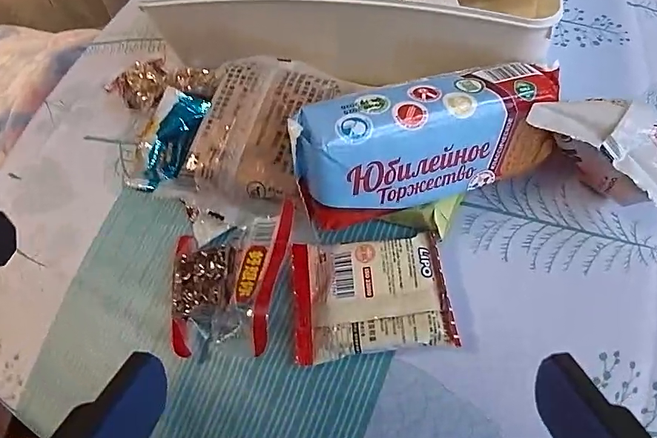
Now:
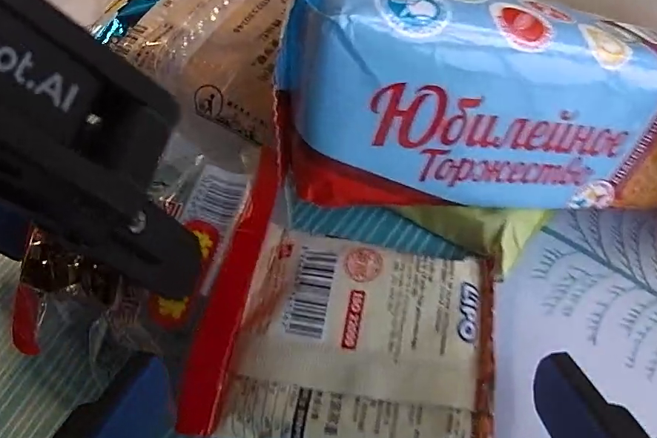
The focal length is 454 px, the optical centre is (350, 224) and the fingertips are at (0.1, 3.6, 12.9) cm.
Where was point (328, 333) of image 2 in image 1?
[357, 292]
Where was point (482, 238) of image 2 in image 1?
[425, 220]
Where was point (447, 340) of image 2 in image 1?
[417, 279]
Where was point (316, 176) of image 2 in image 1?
[329, 216]
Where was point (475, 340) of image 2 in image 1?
[432, 275]
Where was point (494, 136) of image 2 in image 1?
[412, 172]
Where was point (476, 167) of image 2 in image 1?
[407, 189]
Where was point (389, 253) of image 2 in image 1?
[377, 244]
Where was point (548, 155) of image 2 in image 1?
[444, 170]
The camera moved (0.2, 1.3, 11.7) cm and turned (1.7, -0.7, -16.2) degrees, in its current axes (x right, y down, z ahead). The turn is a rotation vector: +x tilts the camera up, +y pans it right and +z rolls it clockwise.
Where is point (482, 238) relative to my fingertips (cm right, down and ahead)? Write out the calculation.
In image 1: (425, 220)
Lens distortion: small
With the camera's turn undone = (425, 220) rotated by (-1.7, 0.7, 16.2) degrees = (427, 255)
Parallax in x = 427 - 482 = -55 px
Pixels from centre = 427 - 350 = 77 px
Depth = (focal length * move right - pixels from centre * move ahead) / parallax = (454 * 0.2 - 77 * 11.7) / (-55) = (90.8 - 900.9) / (-55) = -810.1 / (-55) = 14.7 cm
Right of the camera = (x - centre x) * depth / focal length = (482 - 350) * 14.7 / 454 = 4.3 cm
Down from the camera = (y - centre y) * depth / focal length = (238 - 224) * 14.7 / 454 = 0.5 cm
From the fingertips = (right, down, depth) - fingertips = (4.3, 0.5, 14.7) - (0.1, 3.6, 12.9) = (4.2, -3.1, 1.8) cm
Is that point where the fingertips would close? no
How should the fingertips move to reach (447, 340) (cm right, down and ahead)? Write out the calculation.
In image 1: (417, 279)
Lens distortion: small
With the camera's turn undone = (417, 279) rotated by (-1.7, 0.7, 16.2) degrees = (403, 310)
Parallax in x = 403 - 447 = -44 px
Pixels from centre = 403 - 350 = 53 px
Depth = (focal length * move right - pixels from centre * move ahead) / parallax = (454 * 0.2 - 53 * 11.7) / (-44) = (90.8 - 620.1) / (-44) = -529.3 / (-44) = 12.0 cm
Right of the camera: about 2.7 cm
Down from the camera: about 3.2 cm
From the fingertips = (right, down, depth) - fingertips = (2.7, 3.2, 12.0) - (0.1, 3.6, 12.9) = (2.6, -0.4, -0.9) cm
Is that point where the fingertips would close? maybe
